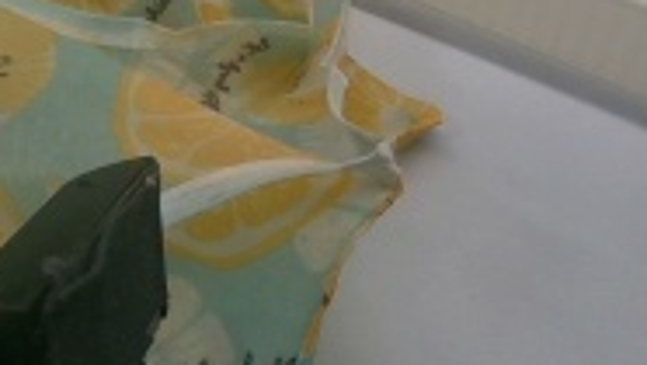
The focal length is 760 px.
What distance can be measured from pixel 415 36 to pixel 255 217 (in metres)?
0.143

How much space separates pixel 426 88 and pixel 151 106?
0.398 ft

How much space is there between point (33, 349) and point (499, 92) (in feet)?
0.694

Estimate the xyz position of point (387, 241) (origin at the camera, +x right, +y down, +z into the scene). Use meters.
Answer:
(0.019, 0.017, 0.224)

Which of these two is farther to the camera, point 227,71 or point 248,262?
point 227,71

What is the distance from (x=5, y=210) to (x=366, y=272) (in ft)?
0.351

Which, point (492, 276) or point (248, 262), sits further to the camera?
point (492, 276)

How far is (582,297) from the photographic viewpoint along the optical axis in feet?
0.698

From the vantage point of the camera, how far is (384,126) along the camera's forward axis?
227mm

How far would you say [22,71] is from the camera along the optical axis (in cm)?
16.6

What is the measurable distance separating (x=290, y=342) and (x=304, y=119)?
0.074 meters

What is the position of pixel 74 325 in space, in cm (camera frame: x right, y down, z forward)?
(-2.4, 1.4, 7.4)

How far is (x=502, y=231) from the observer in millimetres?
226

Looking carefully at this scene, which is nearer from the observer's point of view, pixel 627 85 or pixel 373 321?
pixel 373 321

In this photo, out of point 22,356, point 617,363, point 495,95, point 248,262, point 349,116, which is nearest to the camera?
point 22,356

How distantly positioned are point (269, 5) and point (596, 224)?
11.8cm

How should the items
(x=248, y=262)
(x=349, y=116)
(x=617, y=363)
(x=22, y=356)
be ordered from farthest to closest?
1. (x=349, y=116)
2. (x=617, y=363)
3. (x=248, y=262)
4. (x=22, y=356)

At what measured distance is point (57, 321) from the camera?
70 millimetres

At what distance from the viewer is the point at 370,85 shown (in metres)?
0.232

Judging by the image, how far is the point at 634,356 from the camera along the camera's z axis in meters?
0.202

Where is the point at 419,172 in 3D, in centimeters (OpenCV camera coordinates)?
(3.1, -0.3, 23.8)

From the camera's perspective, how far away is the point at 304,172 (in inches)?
5.87

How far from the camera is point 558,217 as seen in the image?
0.747ft
